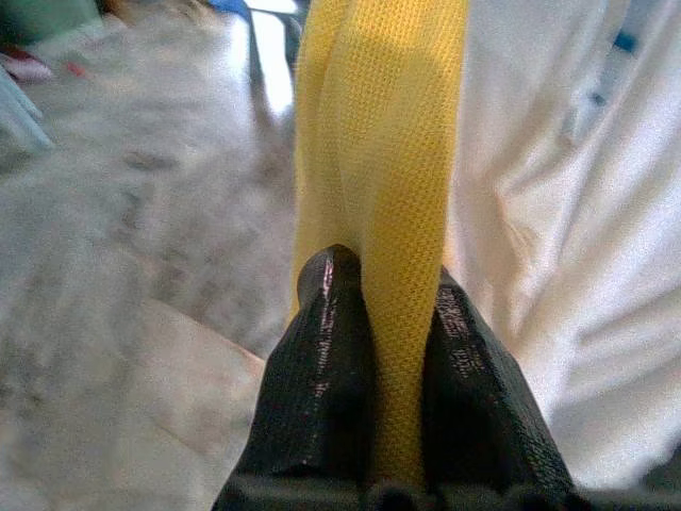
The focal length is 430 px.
Prompt: Depth to the spot at pixel (x=455, y=303), please.
Response: 6.4 cm

Prompt: What's the z-distance of the spot at pixel (x=80, y=307) from the camera?
Response: 93.9 cm

Prompt: In this picture, how far from the camera is the spot at pixel (x=86, y=428)?
Response: 80.1 cm

Prompt: Estimate, in the real 3D scene, the distance from the spot at pixel (x=86, y=428) to the spot at pixel (x=455, y=303).
Response: 94.1 cm

